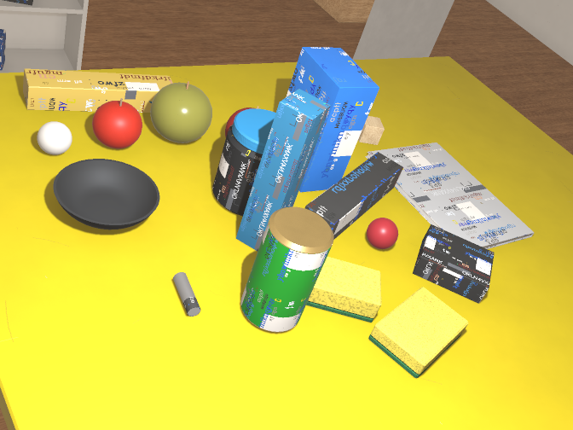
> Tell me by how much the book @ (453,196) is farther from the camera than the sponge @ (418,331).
26.0 centimetres
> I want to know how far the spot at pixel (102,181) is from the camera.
81.6 centimetres
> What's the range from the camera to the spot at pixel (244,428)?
62.6 centimetres
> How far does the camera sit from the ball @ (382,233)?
85.6 centimetres
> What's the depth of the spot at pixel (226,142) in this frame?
82.2 centimetres
